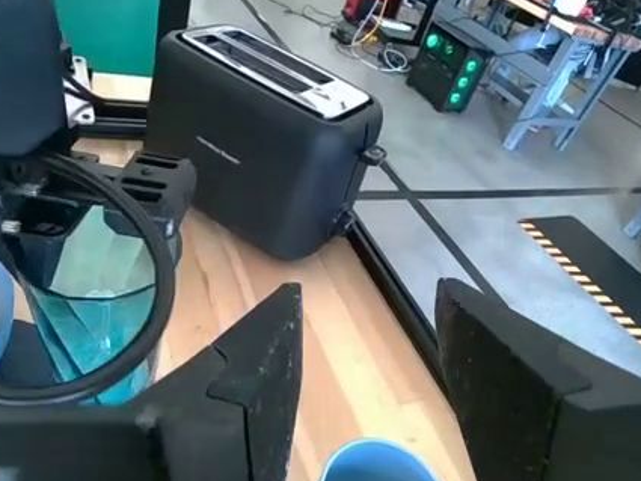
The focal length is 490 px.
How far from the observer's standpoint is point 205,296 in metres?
0.479

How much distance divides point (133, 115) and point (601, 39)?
3074 millimetres

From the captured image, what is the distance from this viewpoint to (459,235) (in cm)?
226.4

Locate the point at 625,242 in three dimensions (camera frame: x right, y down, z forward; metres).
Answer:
(1.677, 0.007, 2.704)

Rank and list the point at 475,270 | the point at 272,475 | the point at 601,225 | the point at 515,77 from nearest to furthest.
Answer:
the point at 272,475 → the point at 475,270 → the point at 601,225 → the point at 515,77

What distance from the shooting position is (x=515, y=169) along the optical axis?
3.034 metres

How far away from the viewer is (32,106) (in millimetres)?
143

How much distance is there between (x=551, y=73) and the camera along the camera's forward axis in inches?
117.91

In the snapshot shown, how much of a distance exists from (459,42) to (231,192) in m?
3.205

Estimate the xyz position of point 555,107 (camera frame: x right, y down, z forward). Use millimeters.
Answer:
(1639, -926, 3391)

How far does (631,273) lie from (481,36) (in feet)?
6.098

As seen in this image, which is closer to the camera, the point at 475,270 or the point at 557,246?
the point at 475,270

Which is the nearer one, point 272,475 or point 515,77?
point 272,475

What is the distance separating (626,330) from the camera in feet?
6.808

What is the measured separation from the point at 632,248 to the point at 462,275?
127.0cm

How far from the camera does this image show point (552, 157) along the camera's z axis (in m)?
3.366

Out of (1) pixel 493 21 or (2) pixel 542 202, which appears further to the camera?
(1) pixel 493 21

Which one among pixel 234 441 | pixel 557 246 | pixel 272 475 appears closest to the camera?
pixel 234 441

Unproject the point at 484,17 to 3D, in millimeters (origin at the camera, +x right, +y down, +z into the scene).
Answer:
(1200, -1632, 3527)

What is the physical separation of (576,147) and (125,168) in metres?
4.021

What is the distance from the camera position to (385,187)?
241.4cm

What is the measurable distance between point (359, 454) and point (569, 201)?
2.987m

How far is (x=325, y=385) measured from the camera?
442 millimetres
